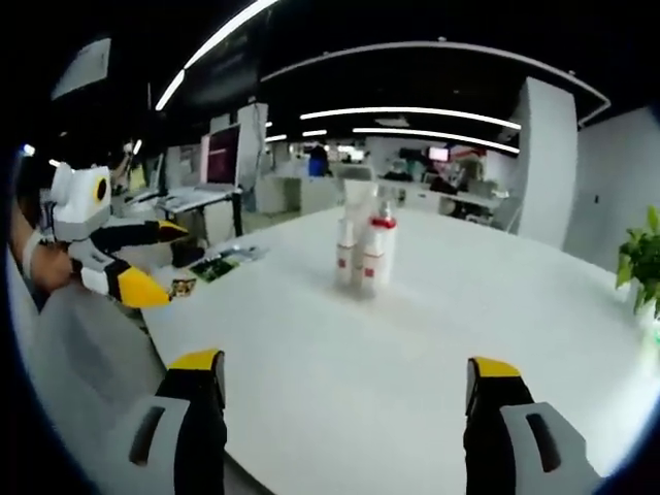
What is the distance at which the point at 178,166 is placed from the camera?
11.146 feet

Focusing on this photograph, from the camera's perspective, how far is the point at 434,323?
30.4 cm

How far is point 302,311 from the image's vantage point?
323mm

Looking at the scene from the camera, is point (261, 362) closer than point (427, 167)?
Yes

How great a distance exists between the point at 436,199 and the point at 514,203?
0.86 m

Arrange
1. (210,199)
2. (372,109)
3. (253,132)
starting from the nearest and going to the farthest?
1. (210,199)
2. (253,132)
3. (372,109)

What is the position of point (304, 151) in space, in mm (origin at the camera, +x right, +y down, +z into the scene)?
(-928, -2567, 4734)

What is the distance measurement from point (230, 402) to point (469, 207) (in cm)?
324.5

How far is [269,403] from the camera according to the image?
0.582ft

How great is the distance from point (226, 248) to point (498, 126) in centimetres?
550.6

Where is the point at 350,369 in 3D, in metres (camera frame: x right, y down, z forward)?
(0.008, 0.128, 0.229)

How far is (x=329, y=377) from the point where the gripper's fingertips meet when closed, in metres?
0.12

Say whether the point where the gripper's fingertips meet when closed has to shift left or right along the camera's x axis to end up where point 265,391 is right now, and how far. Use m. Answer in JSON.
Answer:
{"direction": "left", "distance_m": 0.094}

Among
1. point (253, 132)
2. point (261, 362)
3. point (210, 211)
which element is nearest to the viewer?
point (261, 362)

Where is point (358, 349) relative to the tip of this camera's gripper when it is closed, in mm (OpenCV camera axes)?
(7, 59, 132)

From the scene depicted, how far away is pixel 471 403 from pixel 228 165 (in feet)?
2.71

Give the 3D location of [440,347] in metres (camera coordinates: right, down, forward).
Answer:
(0.131, 0.120, 0.258)

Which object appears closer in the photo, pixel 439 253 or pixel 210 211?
pixel 439 253

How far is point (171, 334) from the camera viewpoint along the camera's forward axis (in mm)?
237

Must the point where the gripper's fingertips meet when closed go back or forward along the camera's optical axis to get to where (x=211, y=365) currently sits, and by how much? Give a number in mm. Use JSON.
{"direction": "back", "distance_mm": 48}

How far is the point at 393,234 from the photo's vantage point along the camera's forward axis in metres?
0.34

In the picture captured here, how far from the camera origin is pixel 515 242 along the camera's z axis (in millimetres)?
712

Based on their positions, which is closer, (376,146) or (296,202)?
(296,202)

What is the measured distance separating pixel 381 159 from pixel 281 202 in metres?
2.81

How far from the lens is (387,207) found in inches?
13.05

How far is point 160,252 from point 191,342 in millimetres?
1537

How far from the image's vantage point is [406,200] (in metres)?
2.34
